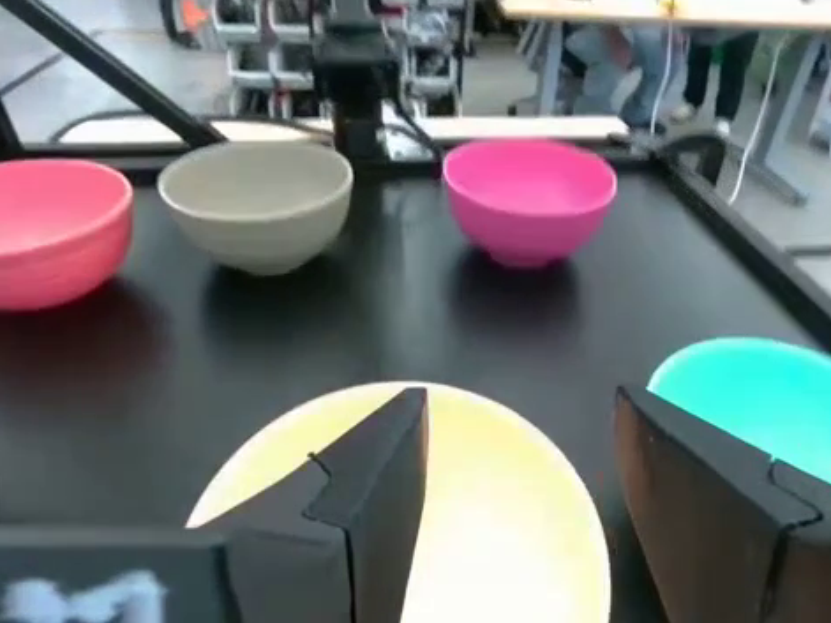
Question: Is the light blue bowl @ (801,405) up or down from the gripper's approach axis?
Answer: down

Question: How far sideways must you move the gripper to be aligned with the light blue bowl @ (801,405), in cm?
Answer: right: 18.3 cm

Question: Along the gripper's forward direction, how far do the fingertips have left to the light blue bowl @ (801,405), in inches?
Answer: 7.5 in

